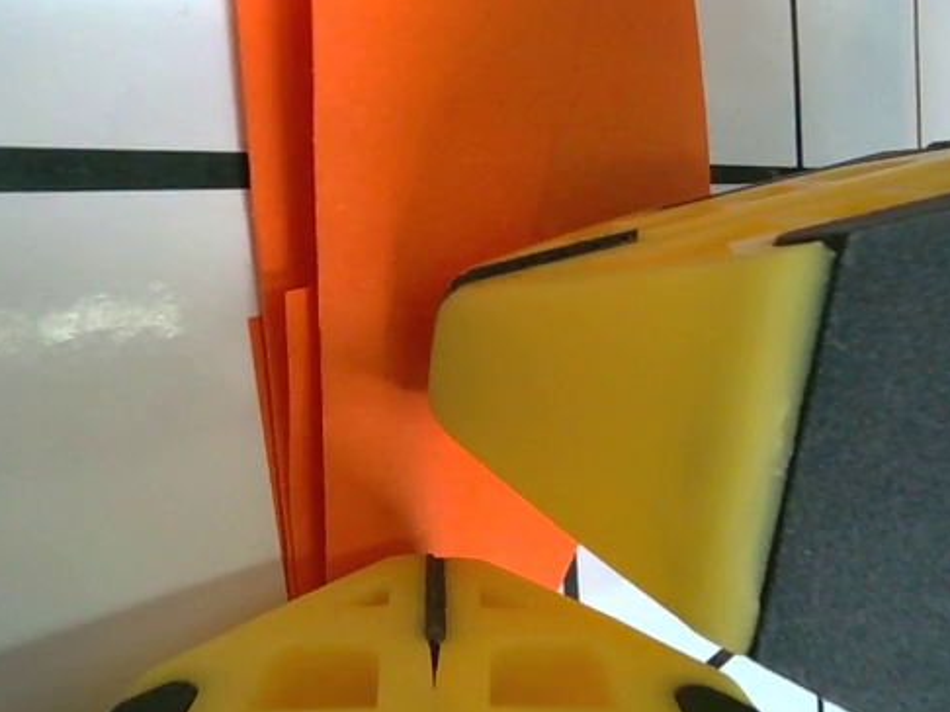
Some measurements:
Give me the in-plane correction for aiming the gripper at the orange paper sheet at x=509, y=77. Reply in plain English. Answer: You'd go 10 millimeters right and 54 millimeters up.
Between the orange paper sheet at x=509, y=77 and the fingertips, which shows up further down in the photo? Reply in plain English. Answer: The fingertips are further down in the photo.
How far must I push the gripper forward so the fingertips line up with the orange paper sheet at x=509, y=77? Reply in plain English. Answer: About 43 millimeters.
